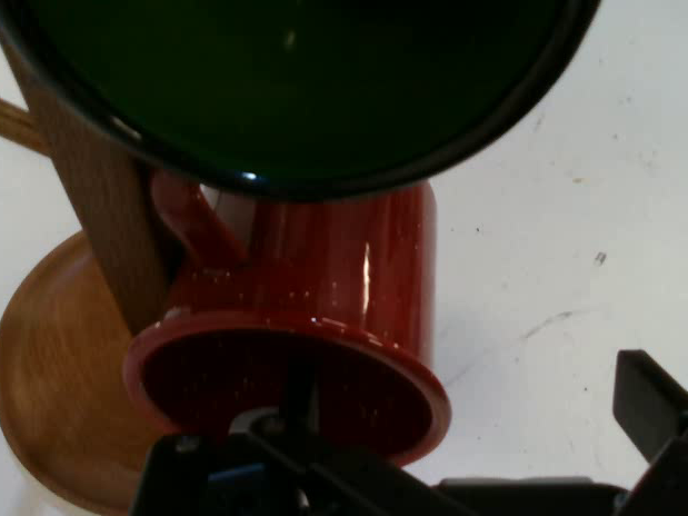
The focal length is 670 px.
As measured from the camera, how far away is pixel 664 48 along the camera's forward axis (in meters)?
0.44

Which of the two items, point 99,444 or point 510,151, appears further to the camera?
point 510,151

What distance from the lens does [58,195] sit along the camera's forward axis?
350 mm

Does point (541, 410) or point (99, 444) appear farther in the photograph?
point (541, 410)

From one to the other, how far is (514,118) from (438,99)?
0.01 meters

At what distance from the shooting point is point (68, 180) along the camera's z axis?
7.02 inches

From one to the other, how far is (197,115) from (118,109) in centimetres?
1.4

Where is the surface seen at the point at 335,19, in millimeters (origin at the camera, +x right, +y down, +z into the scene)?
(-2, -42, 119)

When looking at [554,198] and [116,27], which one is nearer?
[116,27]

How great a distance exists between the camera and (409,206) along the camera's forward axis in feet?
0.72

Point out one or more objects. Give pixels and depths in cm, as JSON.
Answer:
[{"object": "red mug", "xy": [341, 270], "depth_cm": 18.9}]

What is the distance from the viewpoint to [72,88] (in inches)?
4.38

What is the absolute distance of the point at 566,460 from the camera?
0.29 m

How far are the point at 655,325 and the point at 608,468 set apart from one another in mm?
78

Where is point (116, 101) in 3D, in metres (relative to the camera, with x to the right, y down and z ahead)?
(-0.039, -0.027, 0.115)

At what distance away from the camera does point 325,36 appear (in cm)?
12.0

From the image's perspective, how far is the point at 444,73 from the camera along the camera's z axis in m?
0.11
